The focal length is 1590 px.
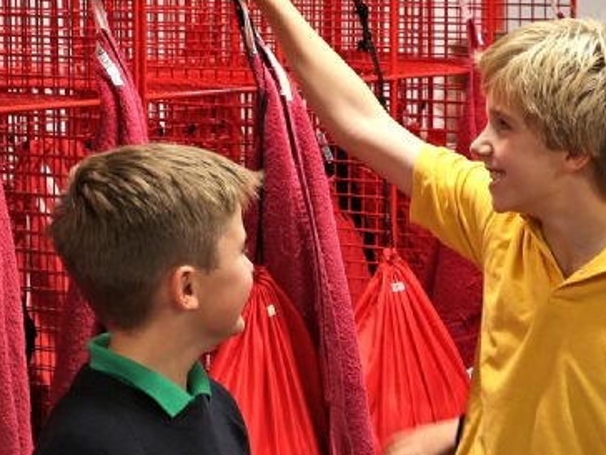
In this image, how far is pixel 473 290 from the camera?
9.78 feet

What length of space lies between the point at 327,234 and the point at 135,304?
0.70m

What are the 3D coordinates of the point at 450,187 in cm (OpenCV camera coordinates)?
(21, -6, 236)

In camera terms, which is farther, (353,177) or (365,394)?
(353,177)

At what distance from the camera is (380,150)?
240cm

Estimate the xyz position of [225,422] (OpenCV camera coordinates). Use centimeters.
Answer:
(-9, 22, 181)

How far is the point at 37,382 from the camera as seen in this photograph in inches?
89.8

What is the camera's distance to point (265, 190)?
2.35 m

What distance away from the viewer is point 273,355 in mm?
2327

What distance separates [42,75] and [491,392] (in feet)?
2.60

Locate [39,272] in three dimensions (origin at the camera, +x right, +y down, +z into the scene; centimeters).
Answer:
(-38, 6, 228)

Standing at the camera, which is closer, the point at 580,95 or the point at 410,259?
the point at 580,95

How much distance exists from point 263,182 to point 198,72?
58cm

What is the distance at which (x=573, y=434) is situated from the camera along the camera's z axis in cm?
212

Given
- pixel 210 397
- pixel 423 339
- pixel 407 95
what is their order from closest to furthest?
pixel 210 397 < pixel 423 339 < pixel 407 95

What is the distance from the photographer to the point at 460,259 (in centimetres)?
299

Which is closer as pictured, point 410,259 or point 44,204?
point 44,204

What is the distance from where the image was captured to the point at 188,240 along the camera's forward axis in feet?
5.63

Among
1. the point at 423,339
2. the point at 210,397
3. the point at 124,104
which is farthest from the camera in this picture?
the point at 423,339

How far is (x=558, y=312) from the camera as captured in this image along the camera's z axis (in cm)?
214

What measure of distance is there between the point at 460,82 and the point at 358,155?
82cm

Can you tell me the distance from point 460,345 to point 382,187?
0.36m

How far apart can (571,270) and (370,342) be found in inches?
20.7
